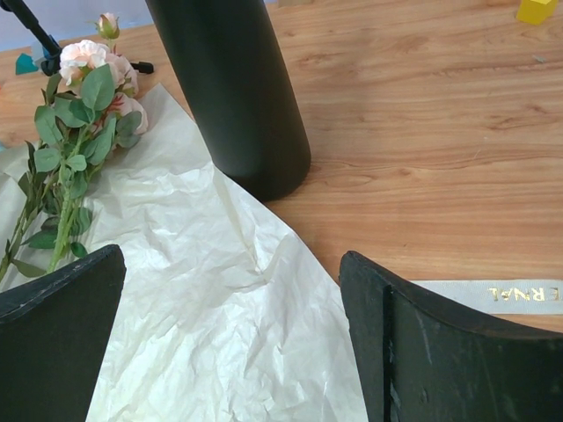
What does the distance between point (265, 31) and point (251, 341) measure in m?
0.230

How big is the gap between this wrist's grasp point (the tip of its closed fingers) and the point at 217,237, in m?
0.220

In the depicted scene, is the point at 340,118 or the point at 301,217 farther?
the point at 340,118

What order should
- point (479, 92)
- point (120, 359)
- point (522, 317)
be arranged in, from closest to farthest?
point (522, 317) → point (120, 359) → point (479, 92)

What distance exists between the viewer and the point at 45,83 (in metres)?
0.595

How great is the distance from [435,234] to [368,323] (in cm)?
24.3

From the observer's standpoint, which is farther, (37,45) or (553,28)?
(37,45)

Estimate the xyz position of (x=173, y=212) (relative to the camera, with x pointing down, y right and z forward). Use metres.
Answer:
(0.001, -0.116, 0.395)

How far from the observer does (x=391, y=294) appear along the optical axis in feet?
0.320

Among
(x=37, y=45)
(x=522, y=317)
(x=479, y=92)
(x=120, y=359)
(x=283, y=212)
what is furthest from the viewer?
(x=37, y=45)

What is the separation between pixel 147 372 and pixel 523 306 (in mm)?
294

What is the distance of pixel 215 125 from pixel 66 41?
546 millimetres

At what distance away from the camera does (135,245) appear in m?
0.375

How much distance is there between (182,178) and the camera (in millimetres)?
407

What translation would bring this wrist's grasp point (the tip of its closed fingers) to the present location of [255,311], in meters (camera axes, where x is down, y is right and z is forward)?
(0.063, -0.001, 0.151)

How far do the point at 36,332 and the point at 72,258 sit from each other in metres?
0.350

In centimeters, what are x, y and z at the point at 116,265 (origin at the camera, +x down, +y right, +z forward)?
(2.0, -6.2, 13.6)

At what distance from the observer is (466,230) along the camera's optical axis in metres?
0.329

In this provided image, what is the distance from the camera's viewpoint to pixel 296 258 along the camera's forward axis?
31.6cm

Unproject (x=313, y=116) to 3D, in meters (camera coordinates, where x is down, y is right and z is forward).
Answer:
(-0.107, 0.035, 0.432)

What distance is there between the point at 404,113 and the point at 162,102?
1.010ft

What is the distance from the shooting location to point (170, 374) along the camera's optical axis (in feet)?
0.978

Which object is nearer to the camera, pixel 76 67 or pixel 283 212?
pixel 283 212

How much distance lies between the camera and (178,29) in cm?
24.2

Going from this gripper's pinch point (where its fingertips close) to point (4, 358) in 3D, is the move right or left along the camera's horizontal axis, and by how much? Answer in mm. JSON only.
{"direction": "left", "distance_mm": 37}

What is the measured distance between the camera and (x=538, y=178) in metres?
0.343

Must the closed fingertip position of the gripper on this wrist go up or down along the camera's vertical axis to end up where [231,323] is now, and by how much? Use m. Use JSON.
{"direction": "down", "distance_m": 0.073}
